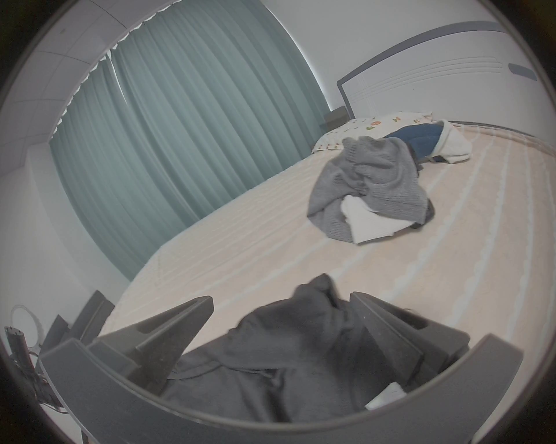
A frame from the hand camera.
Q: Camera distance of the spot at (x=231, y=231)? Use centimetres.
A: approx. 55.2cm
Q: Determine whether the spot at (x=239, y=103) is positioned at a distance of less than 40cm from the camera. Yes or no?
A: no
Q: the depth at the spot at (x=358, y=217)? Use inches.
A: approx. 8.7in
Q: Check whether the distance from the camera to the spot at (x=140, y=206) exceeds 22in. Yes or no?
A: yes
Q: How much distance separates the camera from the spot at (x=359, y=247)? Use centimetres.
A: approx. 21.8cm
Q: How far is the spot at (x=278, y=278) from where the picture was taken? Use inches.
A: approx. 9.8in
